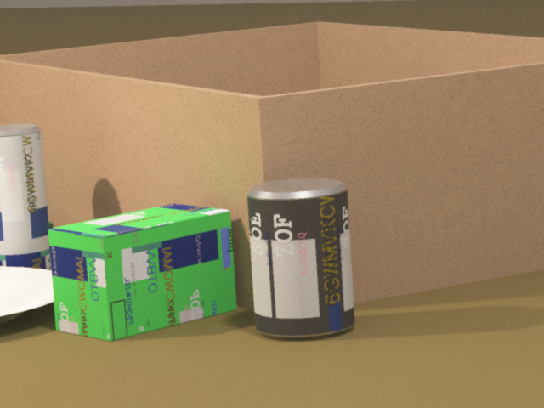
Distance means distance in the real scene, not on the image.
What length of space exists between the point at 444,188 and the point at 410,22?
2.693 m

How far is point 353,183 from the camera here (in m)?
1.672

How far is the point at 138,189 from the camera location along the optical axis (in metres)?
1.837

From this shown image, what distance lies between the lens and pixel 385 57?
220.4cm

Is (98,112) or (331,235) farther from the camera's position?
(98,112)

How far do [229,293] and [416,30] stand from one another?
554mm

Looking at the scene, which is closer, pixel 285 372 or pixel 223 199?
pixel 285 372

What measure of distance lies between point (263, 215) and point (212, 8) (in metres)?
3.633

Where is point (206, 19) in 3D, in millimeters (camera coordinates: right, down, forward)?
(-146, -412, 4806)

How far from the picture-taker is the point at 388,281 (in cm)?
169.8

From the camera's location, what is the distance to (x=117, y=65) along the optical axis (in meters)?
2.212

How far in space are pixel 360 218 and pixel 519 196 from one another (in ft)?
0.497

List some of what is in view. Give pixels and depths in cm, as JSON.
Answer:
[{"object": "box", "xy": [142, 270], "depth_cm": 161.8}]

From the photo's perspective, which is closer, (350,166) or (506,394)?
(506,394)

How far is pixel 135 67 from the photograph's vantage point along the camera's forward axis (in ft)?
7.290

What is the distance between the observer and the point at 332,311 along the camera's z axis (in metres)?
1.564

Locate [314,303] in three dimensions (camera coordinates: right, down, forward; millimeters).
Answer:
(31, 73, 1557)

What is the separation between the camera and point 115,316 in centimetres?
160.4
